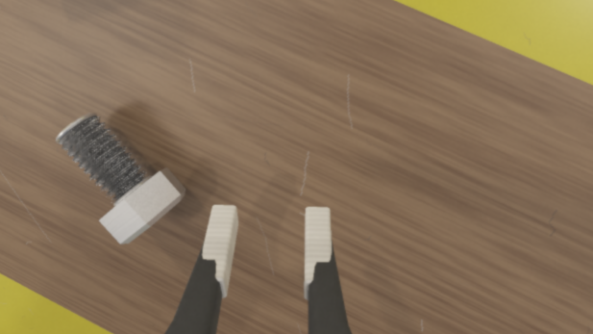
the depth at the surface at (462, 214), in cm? 16.6 centimetres
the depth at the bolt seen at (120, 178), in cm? 17.7 centimetres
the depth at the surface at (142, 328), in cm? 24.2 centimetres
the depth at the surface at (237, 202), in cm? 19.1 centimetres
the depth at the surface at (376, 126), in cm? 16.1 centimetres
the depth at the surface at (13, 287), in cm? 25.9 centimetres
